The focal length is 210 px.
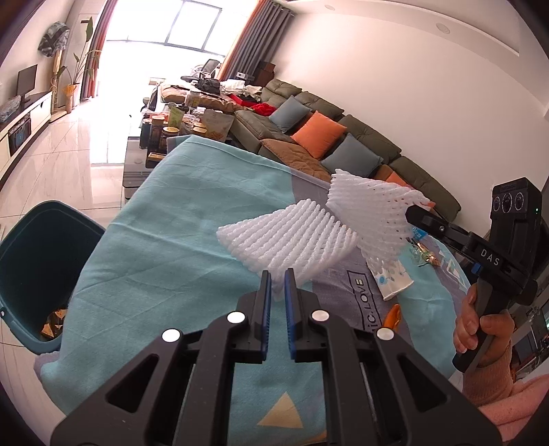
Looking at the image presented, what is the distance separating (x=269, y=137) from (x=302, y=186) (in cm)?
157.7

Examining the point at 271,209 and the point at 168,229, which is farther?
the point at 271,209

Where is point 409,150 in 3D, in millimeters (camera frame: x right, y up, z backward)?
(1200, 642, -1558)

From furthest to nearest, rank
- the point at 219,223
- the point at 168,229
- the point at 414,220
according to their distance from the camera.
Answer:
the point at 219,223, the point at 168,229, the point at 414,220

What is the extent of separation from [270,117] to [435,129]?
175.0 centimetres

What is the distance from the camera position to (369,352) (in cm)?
6.1

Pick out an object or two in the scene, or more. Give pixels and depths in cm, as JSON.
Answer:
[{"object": "green wrapper", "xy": [420, 255], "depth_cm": 44.4}]

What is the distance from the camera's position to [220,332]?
0.068 m

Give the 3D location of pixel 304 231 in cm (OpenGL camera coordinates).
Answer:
(2.2, -0.8, -16.8)

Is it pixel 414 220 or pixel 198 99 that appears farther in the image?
pixel 198 99

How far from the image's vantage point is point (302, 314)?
0.268 ft

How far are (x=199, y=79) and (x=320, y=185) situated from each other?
3.082 metres

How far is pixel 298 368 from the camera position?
148 mm

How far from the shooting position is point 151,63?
2874 mm

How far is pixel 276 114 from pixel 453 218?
2033 millimetres

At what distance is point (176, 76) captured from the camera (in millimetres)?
3333

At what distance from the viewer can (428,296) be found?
32.2 centimetres

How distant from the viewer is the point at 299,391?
0.131 metres
